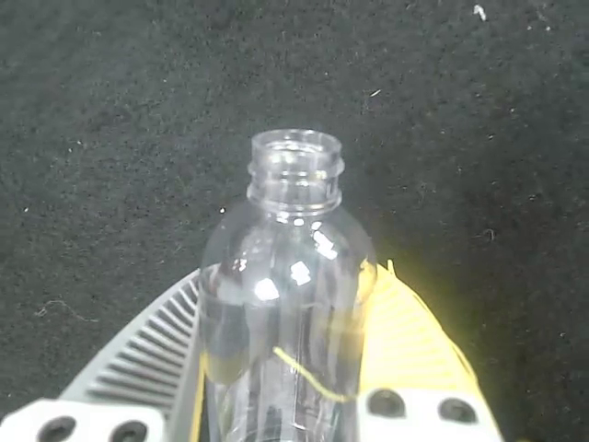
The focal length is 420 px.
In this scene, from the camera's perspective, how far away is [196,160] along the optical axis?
0.478 feet

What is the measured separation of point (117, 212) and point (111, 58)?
52 mm

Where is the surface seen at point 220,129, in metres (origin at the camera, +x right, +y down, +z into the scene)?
(-0.022, -0.029, 0.143)

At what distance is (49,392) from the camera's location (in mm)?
165

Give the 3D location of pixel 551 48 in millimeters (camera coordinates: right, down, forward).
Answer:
(85, -53, 133)

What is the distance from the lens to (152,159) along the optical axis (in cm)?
14.7

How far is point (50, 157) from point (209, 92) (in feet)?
0.203

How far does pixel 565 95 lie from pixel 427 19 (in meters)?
0.051

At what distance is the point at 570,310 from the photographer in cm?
14.8

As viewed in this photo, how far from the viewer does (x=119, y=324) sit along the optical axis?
15.9 centimetres

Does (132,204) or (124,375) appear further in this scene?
(132,204)

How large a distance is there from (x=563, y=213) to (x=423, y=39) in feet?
0.246

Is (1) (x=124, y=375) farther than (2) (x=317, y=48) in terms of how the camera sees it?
No

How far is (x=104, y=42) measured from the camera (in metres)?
0.140

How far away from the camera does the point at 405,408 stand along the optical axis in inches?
3.06

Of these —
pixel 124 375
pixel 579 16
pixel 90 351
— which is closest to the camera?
pixel 124 375

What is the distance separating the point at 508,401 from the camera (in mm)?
156

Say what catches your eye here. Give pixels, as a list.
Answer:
- open-necked bottle (295, 184)
